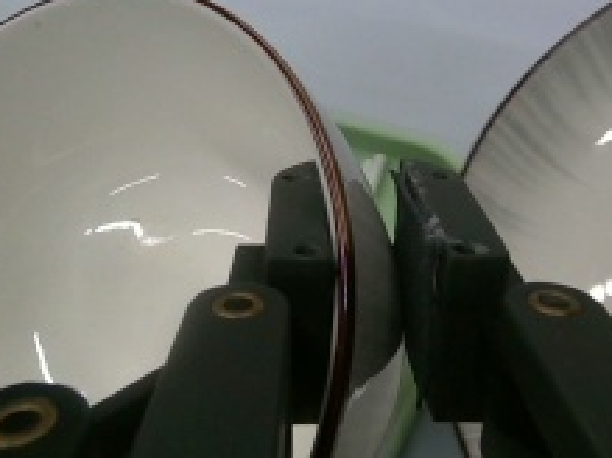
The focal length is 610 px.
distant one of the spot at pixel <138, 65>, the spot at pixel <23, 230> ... the spot at pixel <23, 230>
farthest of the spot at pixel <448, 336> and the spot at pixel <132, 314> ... the spot at pixel <132, 314>
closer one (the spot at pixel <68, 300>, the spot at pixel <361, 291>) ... the spot at pixel <361, 291>
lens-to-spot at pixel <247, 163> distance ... 17cm
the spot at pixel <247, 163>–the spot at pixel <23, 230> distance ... 7cm
